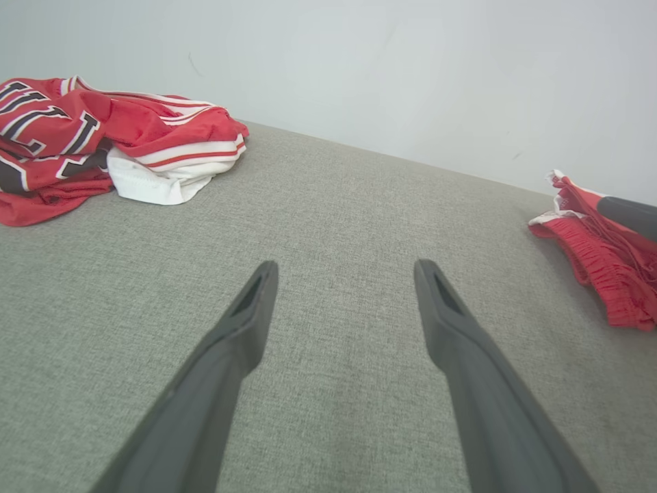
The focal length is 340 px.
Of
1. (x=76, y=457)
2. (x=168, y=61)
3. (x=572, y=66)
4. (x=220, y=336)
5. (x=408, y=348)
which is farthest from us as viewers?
(x=168, y=61)

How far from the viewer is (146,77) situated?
1.978ft

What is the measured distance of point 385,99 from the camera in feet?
1.848

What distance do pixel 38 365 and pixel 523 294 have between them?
30.2 centimetres

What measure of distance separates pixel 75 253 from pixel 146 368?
0.338ft

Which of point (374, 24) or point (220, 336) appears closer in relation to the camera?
point (220, 336)

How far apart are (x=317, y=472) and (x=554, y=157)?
2.101ft

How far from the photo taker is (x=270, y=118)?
60.8 cm

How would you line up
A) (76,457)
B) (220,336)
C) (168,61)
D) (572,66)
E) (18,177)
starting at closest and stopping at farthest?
(220,336) < (76,457) < (18,177) < (572,66) < (168,61)

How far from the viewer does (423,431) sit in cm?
16.0

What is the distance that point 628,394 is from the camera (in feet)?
0.615

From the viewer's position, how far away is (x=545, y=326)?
218 millimetres

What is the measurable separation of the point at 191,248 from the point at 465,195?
286 mm

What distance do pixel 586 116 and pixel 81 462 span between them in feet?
2.394

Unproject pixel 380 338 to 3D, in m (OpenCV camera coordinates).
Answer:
(0.031, 0.055, 0.194)

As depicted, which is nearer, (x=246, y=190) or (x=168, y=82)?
(x=246, y=190)

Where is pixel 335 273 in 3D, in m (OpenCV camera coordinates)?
(0.005, 0.019, 0.227)

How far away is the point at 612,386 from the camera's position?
190 millimetres

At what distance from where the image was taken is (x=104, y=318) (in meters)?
0.183

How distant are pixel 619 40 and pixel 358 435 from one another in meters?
0.658

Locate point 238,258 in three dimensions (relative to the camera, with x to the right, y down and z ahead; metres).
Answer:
(-0.061, 0.008, 0.227)

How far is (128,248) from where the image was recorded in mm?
222

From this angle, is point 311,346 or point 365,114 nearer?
point 311,346
